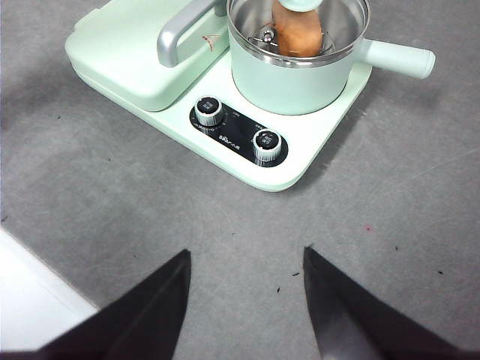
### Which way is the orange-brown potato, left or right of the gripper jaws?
Right

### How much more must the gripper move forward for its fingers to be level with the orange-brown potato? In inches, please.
11.8 inches

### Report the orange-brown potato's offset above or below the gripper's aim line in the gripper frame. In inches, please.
Up 3.4 inches

